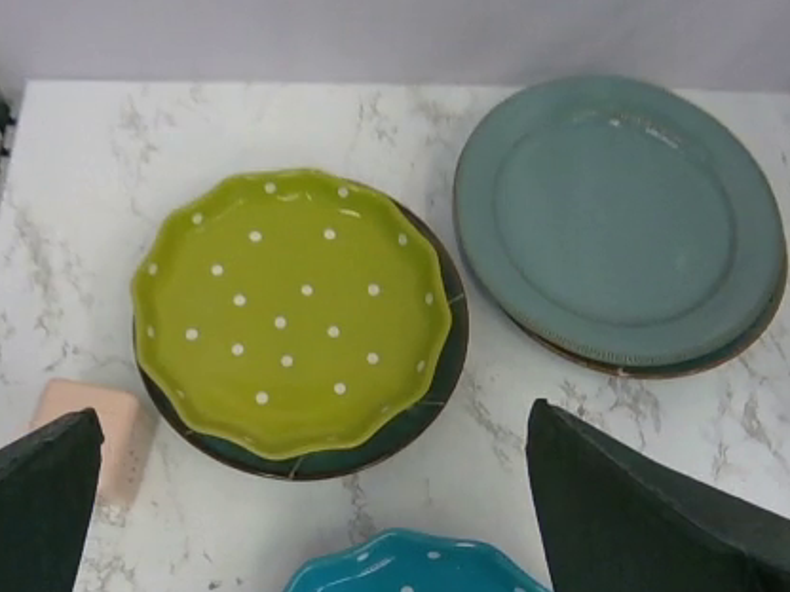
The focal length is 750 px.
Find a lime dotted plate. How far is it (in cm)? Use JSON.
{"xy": [293, 315], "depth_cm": 47.5}
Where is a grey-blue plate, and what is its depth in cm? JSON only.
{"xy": [618, 221], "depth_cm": 50.9}
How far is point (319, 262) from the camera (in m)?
0.489
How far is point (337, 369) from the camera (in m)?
0.462
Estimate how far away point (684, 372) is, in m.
0.457
